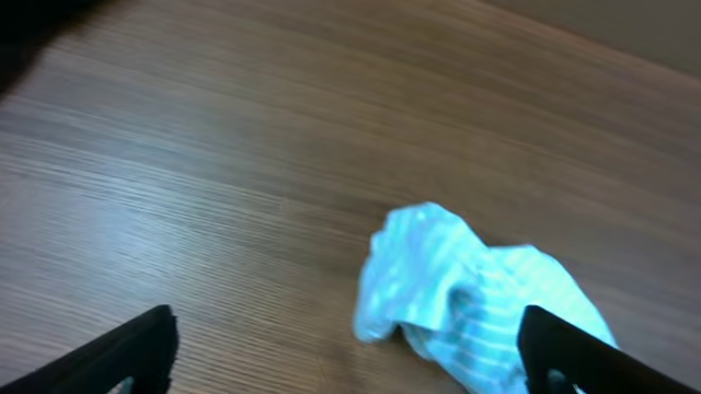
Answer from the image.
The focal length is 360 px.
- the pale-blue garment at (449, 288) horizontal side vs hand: Right
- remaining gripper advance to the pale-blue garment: 7.2 cm
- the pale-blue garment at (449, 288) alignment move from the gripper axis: 5.0 cm to the right, 4.9 cm down
